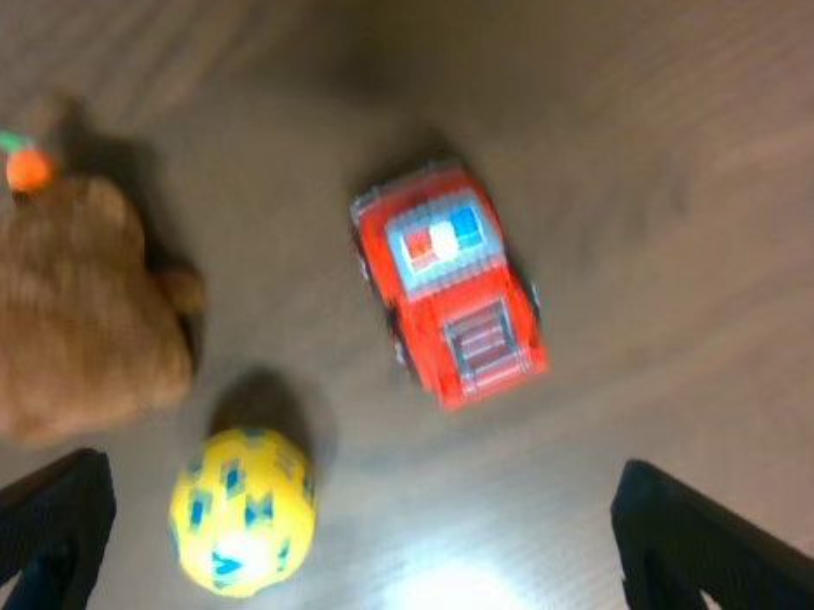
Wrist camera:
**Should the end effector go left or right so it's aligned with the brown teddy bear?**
left

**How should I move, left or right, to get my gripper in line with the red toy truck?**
right

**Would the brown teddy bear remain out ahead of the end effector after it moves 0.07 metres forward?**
Yes.

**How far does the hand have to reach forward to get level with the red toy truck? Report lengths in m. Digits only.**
0.123

